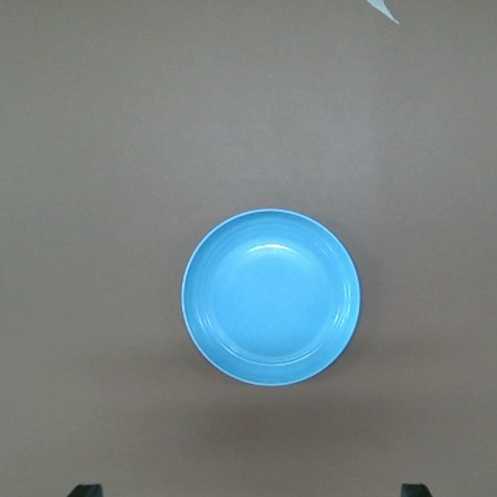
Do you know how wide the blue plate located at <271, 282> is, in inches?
Roughly 7.7 inches.
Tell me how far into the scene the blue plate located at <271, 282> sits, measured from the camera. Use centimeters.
Roughly 57.2 centimeters.
